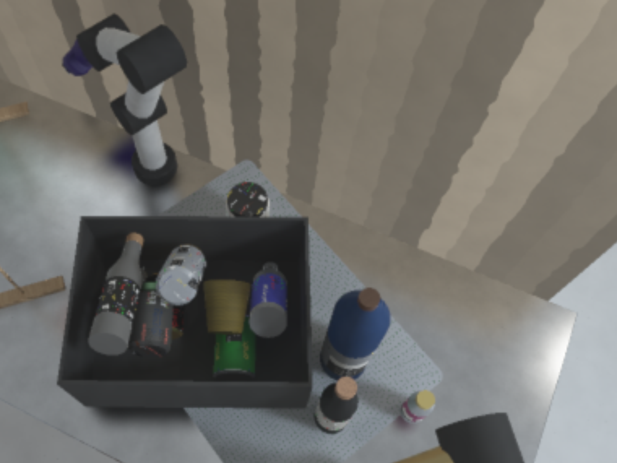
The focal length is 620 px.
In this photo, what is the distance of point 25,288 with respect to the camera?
3.792ft

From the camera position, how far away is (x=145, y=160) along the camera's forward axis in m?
1.243

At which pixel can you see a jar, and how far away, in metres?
[151,324], 0.997 metres

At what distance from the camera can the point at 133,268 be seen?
3.318ft

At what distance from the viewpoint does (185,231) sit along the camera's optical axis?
110.9 cm

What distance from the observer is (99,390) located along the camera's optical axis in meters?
0.961

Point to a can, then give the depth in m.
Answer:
(236, 354), 1.058 m

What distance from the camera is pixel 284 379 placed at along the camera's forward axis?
1119 mm

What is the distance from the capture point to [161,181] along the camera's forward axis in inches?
50.46

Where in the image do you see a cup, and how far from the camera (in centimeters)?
(226, 306), 102.5 centimeters

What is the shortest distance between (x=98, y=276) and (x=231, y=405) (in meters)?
0.353

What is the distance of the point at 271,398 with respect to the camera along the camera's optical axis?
40.31 inches

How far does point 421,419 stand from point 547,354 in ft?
0.934

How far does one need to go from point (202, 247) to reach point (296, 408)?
34.8 cm

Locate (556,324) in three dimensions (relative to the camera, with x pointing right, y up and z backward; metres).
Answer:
(0.468, -0.178, -1.210)

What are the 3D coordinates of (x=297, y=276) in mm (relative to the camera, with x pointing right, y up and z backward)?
(-22, -90, -1216)
